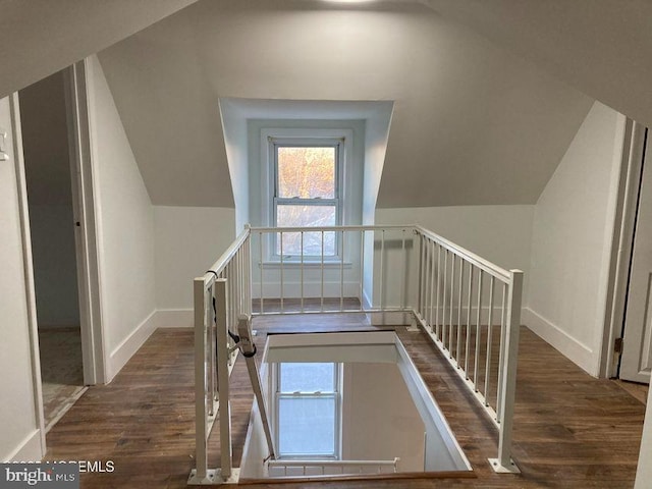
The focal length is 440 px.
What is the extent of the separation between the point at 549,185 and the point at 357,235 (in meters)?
1.77

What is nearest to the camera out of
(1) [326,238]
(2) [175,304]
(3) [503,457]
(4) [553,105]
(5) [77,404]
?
(3) [503,457]

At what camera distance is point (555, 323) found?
3301 millimetres

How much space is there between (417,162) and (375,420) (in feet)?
8.67

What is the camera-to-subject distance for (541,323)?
11.5 feet

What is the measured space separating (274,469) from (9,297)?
8.11 feet

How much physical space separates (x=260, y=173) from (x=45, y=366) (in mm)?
2345

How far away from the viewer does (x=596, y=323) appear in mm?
2787

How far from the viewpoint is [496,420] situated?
2082 millimetres

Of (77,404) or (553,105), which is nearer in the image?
(77,404)

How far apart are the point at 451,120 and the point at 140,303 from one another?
2.57 metres

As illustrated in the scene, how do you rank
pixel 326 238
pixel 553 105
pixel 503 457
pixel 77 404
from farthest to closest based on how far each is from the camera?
pixel 326 238
pixel 553 105
pixel 77 404
pixel 503 457

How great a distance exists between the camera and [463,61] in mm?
2656

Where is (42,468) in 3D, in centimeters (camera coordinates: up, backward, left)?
(-90, -179, 114)

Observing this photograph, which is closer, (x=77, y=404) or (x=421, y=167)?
(x=77, y=404)

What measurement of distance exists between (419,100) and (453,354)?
69.3 inches

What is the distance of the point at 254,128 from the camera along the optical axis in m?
4.19

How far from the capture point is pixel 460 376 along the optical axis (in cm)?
245

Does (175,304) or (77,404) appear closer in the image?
(77,404)

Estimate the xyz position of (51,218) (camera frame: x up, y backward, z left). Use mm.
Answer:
(213, -3643, 2254)

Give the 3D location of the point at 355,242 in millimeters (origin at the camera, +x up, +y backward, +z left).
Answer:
(15, -4465, -292)

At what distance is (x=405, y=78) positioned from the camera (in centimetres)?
277

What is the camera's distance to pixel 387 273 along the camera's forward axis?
143 inches
